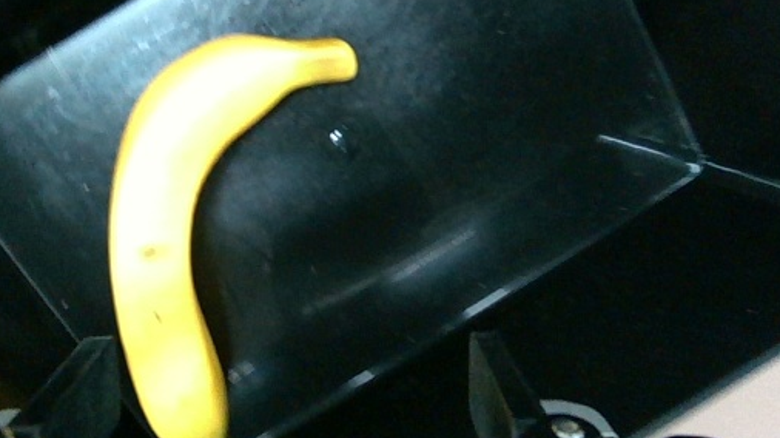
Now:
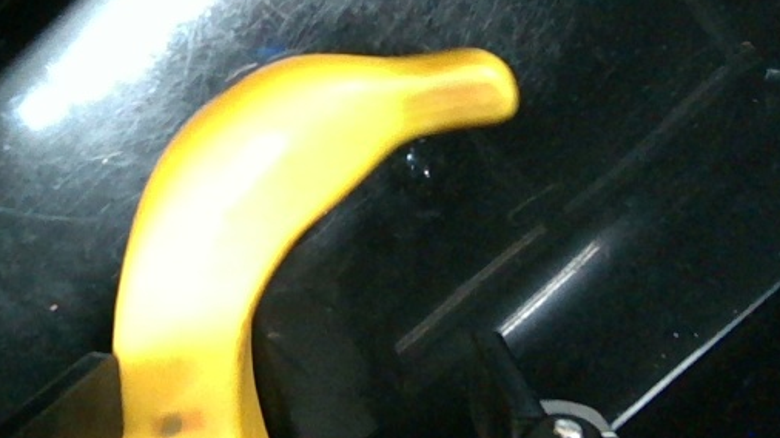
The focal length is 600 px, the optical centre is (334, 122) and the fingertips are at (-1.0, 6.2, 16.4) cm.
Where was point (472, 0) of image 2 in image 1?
[392, 47]
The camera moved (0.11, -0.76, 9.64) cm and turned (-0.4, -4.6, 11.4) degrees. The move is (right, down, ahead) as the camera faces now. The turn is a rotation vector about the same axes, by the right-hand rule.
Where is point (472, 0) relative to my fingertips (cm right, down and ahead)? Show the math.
Same point in image 1: (392, 47)
Lens distortion: small
Without the rotation = (392, 47) rotated by (0.4, 4.6, -11.4) degrees = (424, 27)
Parallax in x = 424 − 472 = -48 px
Pixels from centre = 424 − 334 = 90 px
Depth = (focal length × move right − pixels from centre × move ahead) / parallax = (600 × 0.11 − 90 × 9.64) / (-48) = (66 − 867.6) / (-48) = -801.6 / (-48) = 16.7 cm
Right of the camera = (x − centre x) × depth / focal length = (472 − 334) × 16.7 / 600 = 3.8 cm
Down from the camera = (y − centre y) × depth / focal length = (0 − 122) × 16.7 / 600 = -3.4 cm
Offset = (right, down, depth) − fingertips = (3.8, -3.4, 16.7) − (-1.0, 6.2, 16.4) = (4.8, -9.6, 0.3) cm
Would closing now pinch that exact spot? no
